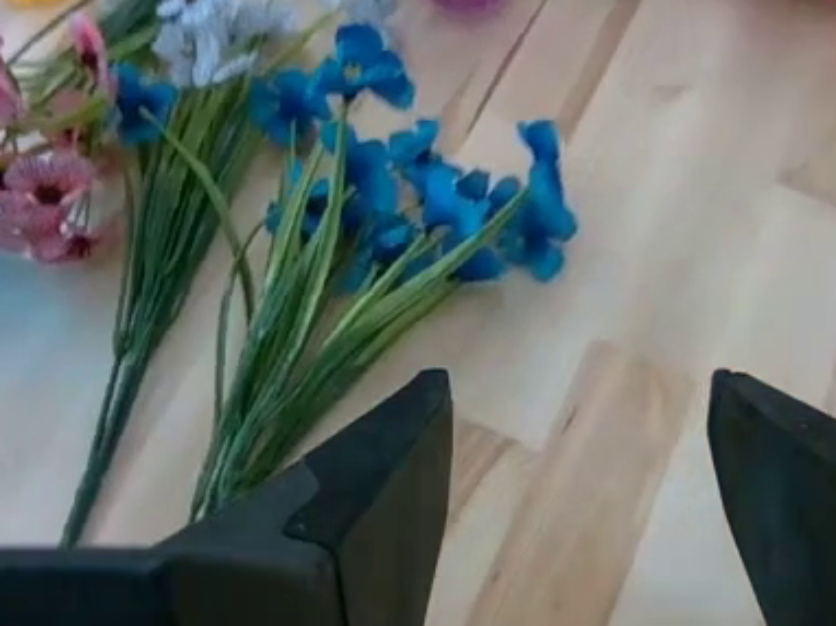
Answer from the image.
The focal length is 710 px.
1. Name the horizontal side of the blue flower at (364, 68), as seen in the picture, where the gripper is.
right
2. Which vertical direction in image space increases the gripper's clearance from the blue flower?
down
